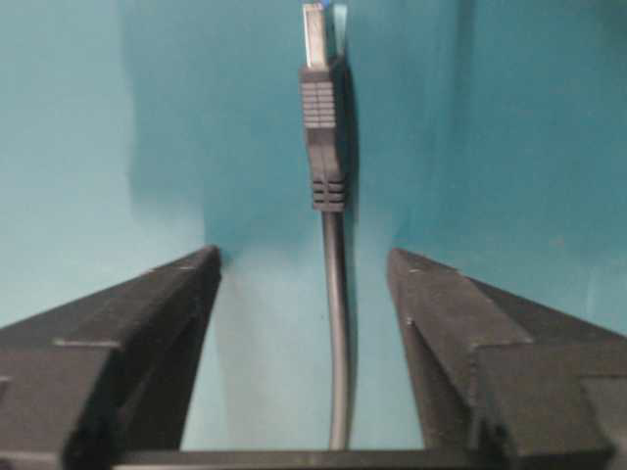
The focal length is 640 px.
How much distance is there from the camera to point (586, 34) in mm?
142

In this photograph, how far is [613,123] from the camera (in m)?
0.149

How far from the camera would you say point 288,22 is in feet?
0.469

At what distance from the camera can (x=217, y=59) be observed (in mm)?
147

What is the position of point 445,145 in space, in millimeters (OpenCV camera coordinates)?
(33, -24, 153)

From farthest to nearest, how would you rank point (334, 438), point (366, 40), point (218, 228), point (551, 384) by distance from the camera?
point (334, 438), point (218, 228), point (366, 40), point (551, 384)

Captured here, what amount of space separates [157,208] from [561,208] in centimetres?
10.2

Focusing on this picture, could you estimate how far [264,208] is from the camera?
0.529 ft

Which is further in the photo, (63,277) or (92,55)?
(63,277)

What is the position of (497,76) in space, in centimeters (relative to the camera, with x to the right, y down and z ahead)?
(4.3, -3.8, 14.6)

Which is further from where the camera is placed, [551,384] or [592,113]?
[592,113]

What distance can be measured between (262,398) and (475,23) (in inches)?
4.55

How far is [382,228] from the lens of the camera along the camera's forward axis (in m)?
0.162

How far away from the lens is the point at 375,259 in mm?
166

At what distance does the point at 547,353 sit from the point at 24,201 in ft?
0.437

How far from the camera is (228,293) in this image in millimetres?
172

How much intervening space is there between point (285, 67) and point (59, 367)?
9.1 cm

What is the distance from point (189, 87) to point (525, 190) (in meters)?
0.085

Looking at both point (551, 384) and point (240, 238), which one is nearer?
point (551, 384)

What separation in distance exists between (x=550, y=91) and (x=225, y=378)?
11.5 centimetres

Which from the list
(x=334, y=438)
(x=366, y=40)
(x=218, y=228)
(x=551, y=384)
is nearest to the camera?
(x=551, y=384)

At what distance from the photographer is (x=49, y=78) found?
15.0cm

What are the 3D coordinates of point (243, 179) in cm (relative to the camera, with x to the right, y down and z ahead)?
(-1.6, -1.6, 15.8)
